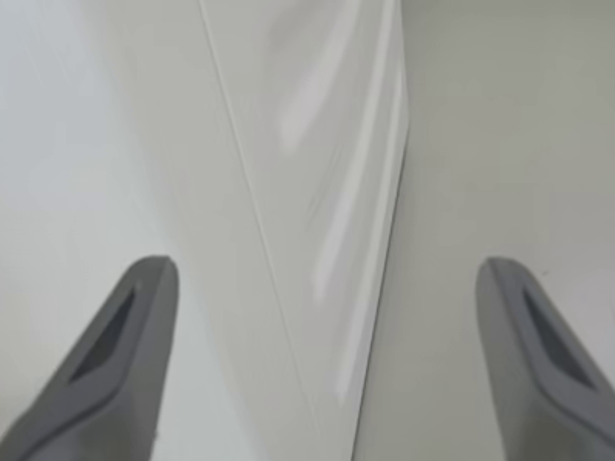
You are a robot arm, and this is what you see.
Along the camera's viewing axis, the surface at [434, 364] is 56 cm out.
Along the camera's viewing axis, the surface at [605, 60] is 80 cm out.
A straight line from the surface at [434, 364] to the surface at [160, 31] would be 41 cm long.
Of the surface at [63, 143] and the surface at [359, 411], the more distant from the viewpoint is the surface at [359, 411].
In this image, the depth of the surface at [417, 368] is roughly 56 cm.
